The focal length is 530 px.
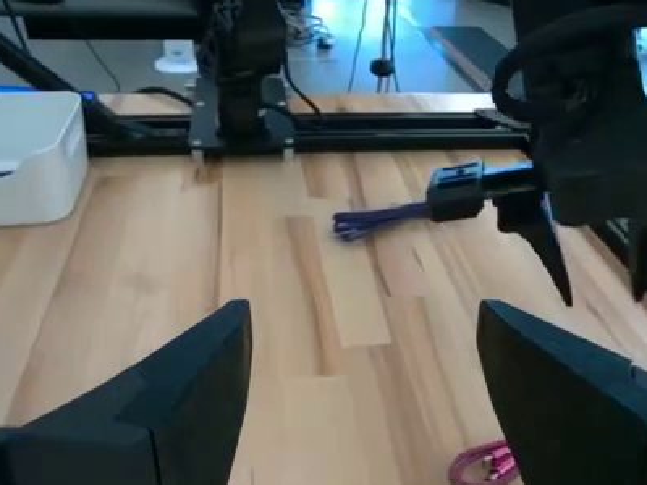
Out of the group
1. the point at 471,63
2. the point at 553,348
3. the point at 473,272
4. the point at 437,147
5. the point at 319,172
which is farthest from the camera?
the point at 471,63

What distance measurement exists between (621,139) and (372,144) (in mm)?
429

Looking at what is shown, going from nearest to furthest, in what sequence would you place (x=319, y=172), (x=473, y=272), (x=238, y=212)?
1. (x=473, y=272)
2. (x=238, y=212)
3. (x=319, y=172)

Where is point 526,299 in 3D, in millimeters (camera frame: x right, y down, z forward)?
(179, 50, 460)

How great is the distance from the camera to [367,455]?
338 millimetres

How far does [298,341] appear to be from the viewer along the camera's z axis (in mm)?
408

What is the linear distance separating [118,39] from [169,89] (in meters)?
0.248

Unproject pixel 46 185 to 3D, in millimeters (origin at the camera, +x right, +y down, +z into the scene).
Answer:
(-256, -53, 477)

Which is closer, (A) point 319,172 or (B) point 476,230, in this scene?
(B) point 476,230

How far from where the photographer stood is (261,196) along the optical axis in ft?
1.842

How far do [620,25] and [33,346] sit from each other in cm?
42.3

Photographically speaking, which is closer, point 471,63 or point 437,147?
point 437,147

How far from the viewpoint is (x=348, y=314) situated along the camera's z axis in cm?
43.5

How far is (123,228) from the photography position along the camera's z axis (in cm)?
50.4

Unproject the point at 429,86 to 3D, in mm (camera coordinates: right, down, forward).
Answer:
(608, -898, 2971)

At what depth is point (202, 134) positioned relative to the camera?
612 mm

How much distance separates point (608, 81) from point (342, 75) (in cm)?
287.8

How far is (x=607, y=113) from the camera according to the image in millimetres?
251

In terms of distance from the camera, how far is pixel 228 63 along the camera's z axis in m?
0.559

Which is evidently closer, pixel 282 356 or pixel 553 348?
pixel 553 348

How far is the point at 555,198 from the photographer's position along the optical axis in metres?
0.240

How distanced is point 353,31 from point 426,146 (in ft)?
10.611
